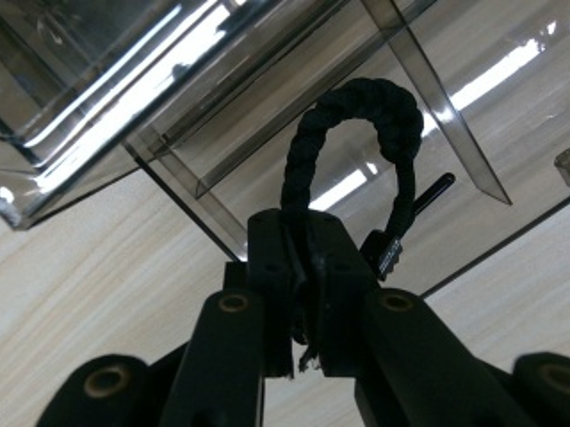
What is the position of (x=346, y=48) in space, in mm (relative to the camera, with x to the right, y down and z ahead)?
(23, -64, 150)

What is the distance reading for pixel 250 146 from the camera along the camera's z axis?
15.9 cm

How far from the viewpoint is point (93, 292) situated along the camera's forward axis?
0.173 meters

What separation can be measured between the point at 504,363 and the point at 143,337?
0.179m

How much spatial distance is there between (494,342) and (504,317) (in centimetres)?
1.4

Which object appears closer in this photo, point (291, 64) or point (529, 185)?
point (291, 64)

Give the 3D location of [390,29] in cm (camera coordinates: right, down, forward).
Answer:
(4.0, -7.0, 15.0)

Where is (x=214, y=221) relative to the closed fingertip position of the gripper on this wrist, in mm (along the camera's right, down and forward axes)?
(-33, -4, 53)

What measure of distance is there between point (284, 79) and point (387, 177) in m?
0.059

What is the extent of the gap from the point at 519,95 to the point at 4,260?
23.1 centimetres

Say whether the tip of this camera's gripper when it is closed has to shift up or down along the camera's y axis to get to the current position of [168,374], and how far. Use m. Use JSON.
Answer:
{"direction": "down", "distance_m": 0.019}

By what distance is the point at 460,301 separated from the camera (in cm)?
18.7

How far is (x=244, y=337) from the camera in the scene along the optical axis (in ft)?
0.203

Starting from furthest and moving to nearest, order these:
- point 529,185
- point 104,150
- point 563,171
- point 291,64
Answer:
point 529,185
point 291,64
point 563,171
point 104,150

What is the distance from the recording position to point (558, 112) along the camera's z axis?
0.164 metres

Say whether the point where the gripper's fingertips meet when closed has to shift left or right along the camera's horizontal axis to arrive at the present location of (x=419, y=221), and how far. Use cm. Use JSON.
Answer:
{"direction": "right", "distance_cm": 5.6}

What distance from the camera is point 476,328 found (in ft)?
0.628

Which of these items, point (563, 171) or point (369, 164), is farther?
point (369, 164)

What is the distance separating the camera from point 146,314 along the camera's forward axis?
0.178 meters

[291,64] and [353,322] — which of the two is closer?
[353,322]

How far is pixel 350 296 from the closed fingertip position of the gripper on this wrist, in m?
0.039

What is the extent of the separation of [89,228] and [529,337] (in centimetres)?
21.4

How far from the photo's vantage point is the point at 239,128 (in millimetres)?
156

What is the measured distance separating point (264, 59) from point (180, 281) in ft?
0.336

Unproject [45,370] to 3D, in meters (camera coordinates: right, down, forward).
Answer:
(-0.119, 0.078, 0.183)

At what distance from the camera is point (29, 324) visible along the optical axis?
17.5cm

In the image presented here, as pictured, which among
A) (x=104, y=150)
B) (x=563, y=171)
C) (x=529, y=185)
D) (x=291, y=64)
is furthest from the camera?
(x=529, y=185)
